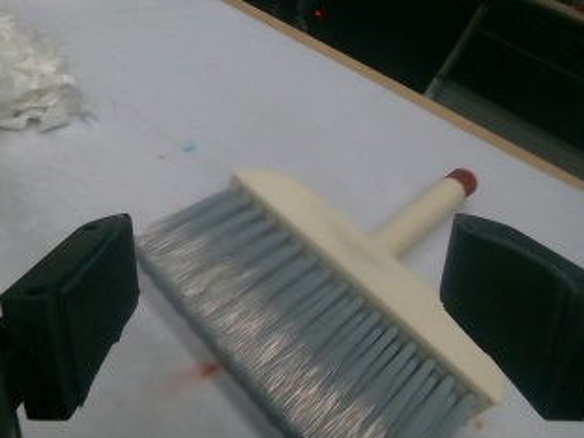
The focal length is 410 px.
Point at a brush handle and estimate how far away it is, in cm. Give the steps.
Pixel: (410, 223)
Edge pixels: (415, 198), (437, 224)
Span in pixels = sqrt((437 - 415)**2 + (224 - 198)**2) = 34 px
Real span ~ 2.3 cm
Depth = focal length * real span / span in pixels = 410 * 2.3 / 34 = 27.7 cm
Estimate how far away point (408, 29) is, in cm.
153.2
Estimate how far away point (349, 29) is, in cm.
170.1
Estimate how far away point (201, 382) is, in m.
0.162
